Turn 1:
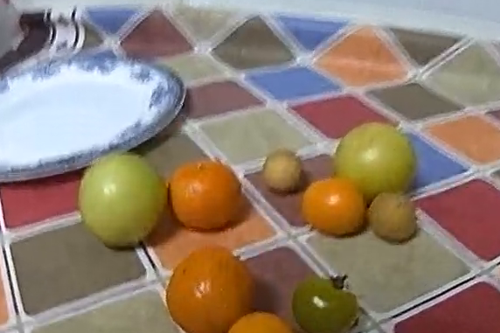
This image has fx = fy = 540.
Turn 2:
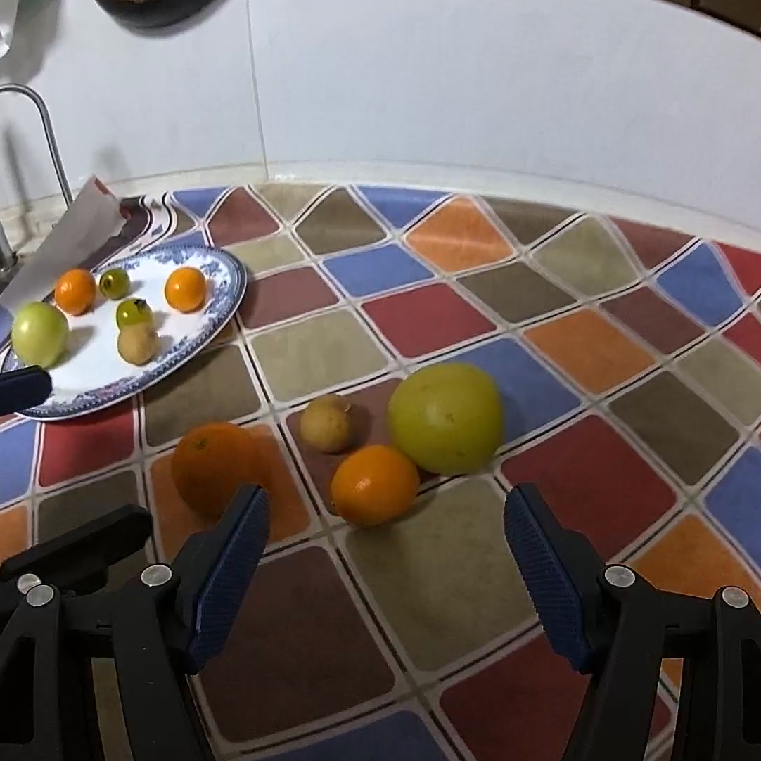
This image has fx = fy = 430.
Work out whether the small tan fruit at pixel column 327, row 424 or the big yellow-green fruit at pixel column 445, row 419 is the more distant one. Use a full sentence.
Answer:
Ranking the small tan fruit at pixel column 327, row 424 and the big yellow-green fruit at pixel column 445, row 419 by depth, the farther comes out as the small tan fruit.
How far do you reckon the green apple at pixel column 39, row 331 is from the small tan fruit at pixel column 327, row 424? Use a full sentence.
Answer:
The straight-line distance between the green apple at pixel column 39, row 331 and the small tan fruit at pixel column 327, row 424 is 22.7 cm.
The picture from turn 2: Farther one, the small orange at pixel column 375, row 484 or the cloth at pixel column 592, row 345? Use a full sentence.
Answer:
Out of the small orange at pixel column 375, row 484 and the cloth at pixel column 592, row 345, the one further from the camera is the cloth.
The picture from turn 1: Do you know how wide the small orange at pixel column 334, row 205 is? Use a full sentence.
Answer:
From the image, the width of the small orange at pixel column 334, row 205 is estimated at 3.7 cm.
